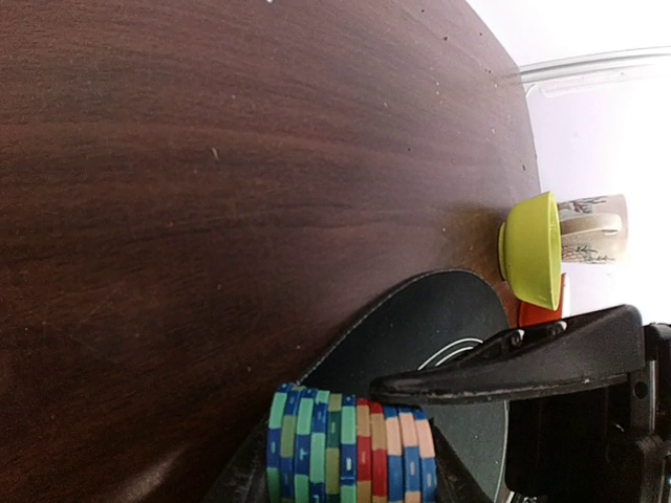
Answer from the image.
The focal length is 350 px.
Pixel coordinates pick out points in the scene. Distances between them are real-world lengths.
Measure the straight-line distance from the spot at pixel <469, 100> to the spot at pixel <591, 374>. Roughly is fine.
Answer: 25 centimetres.
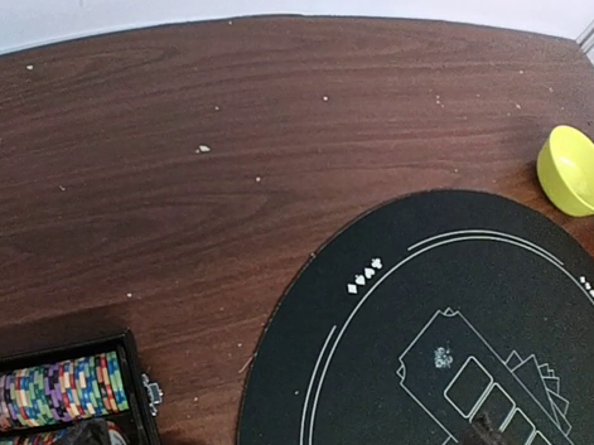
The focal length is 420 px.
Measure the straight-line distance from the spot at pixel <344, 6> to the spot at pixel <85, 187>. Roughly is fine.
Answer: 38 centimetres.
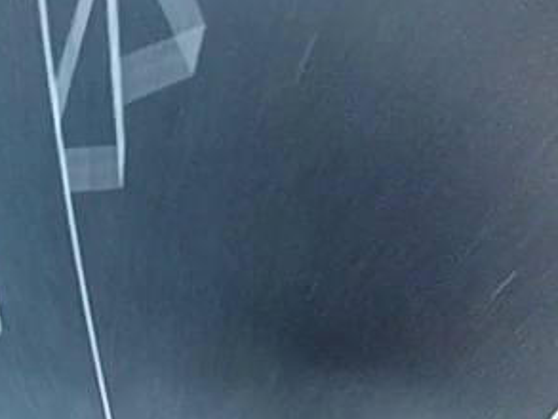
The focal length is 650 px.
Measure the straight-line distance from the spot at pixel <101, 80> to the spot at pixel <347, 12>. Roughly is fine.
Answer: 5 centimetres.
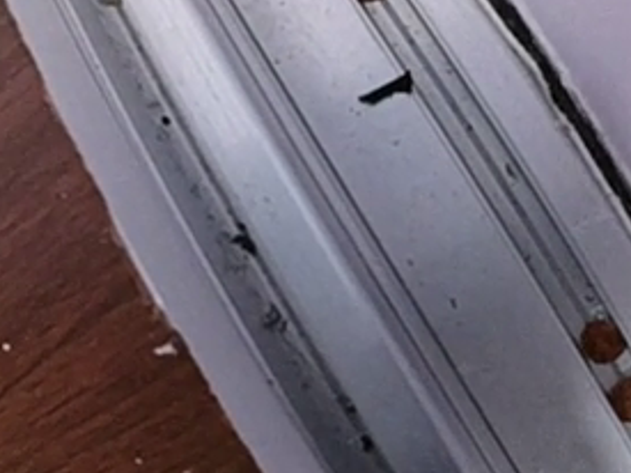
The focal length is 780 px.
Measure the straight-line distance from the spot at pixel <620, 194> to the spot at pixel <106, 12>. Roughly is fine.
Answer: 10 centimetres.
